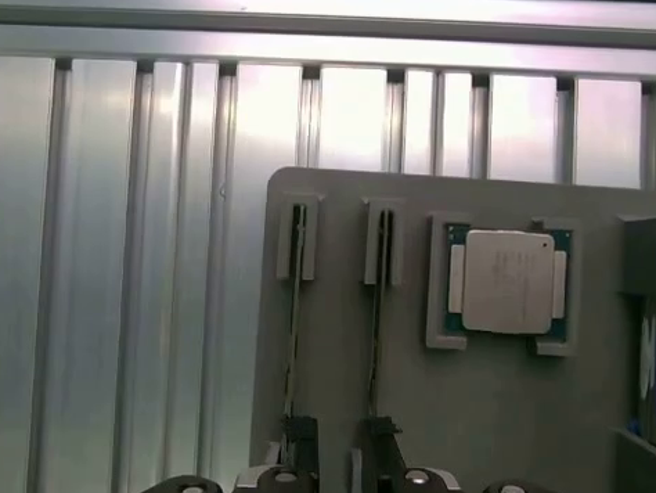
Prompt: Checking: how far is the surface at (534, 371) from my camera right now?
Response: 24.3 centimetres.

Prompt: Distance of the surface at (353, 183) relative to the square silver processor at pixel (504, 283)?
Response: 7.8 centimetres.

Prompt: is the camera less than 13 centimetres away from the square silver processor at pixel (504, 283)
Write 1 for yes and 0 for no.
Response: 0

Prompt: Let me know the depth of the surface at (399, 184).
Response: 24.8 centimetres.

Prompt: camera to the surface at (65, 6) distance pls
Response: 25.1 centimetres.

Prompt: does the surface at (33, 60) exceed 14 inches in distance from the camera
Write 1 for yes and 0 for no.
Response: 0

